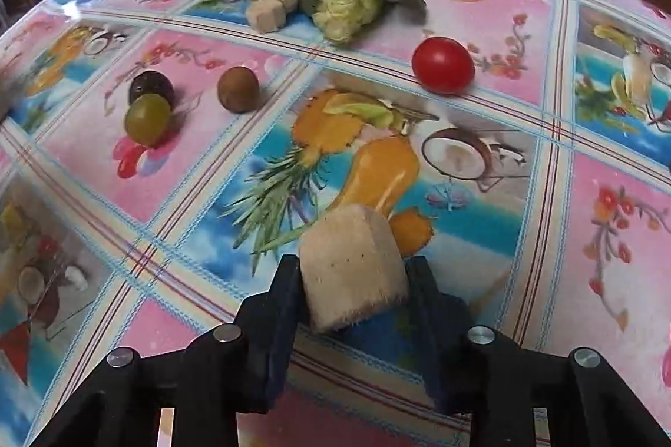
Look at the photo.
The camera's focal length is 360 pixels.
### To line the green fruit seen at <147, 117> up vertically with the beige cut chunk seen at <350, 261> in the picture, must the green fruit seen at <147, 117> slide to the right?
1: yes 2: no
1

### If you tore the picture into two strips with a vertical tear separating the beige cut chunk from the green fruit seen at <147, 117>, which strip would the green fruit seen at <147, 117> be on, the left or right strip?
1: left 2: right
1

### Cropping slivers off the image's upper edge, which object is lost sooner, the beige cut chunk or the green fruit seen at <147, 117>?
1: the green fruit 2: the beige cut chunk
1

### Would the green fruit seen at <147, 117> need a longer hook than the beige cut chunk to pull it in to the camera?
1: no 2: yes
2

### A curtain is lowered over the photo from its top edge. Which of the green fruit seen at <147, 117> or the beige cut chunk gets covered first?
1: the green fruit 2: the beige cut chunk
1

